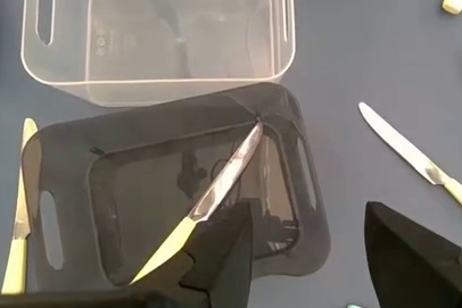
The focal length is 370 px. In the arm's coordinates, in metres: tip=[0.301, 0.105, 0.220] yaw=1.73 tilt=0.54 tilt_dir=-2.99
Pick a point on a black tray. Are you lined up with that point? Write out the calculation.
Black tray: at (67, 177)
Where the gripper would land: (279, 230)
Error right in the image: about -0.187 m
Error up in the image: about 0.044 m
Image right, in the arm's axes = (cos(yaw), sin(yaw)) = (cos(1.73), sin(1.73)) = (-0.159, 0.987)
Image up, in the arm's axes = (-sin(yaw), cos(yaw)) = (-0.987, -0.159)
Move = error right * image right + error up * image up = -0.187 * (-0.159, 0.987) + 0.044 * (-0.987, -0.159) = (-0.014, -0.192) m
Target = tip + move = (0.301, 0.105) + (-0.014, -0.192) = (0.287, -0.087) m
Length of the move = sqrt((-0.014)^2 + (-0.192)^2) = 0.193 m
Lined up (within 0.02 m)? 0.193 >= 0.02, so no
